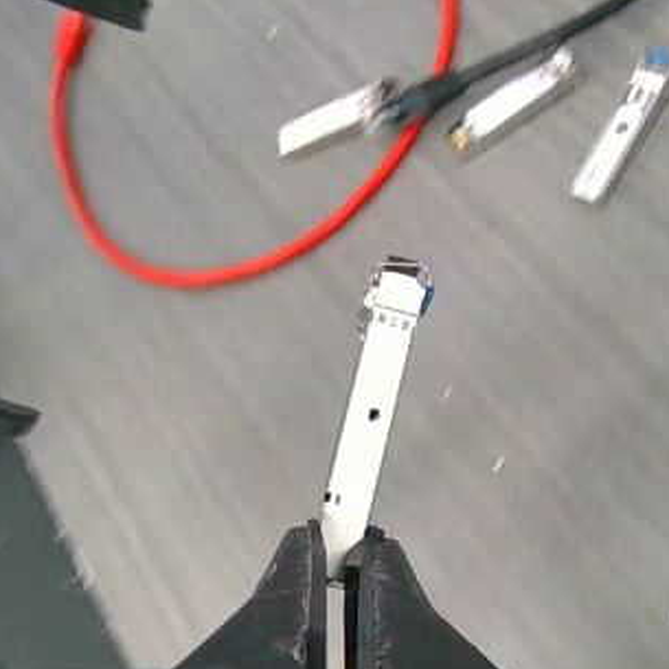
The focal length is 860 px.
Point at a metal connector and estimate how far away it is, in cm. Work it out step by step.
Location: (536, 88)
Edge pixels: (452, 147), (573, 64)
Span in the image = sqrt((573 - 452)^2 + (147 - 64)^2) = 147 px
Physical span: about 5.3 cm
Depth = focal length * physical span / span in the image = 860 * 5.3 / 147 = 31.0 cm
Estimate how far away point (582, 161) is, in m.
0.320
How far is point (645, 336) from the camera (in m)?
0.297
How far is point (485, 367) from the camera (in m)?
0.318
